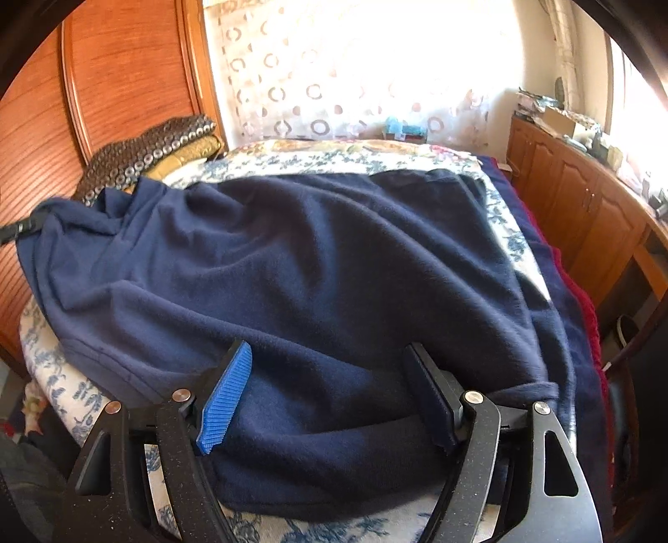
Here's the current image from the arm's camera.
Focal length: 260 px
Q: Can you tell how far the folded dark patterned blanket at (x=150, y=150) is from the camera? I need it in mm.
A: It's 319 mm away.
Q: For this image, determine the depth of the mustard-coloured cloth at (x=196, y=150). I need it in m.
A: I'd estimate 0.396 m.
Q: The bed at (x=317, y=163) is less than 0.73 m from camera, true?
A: yes
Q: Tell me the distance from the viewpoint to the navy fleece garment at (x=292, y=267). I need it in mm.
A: The navy fleece garment at (x=292, y=267) sits about 167 mm away.
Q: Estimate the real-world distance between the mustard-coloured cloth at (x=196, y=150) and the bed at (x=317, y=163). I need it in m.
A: roughly 0.242 m
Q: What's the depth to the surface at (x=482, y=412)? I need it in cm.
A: 6.1 cm.
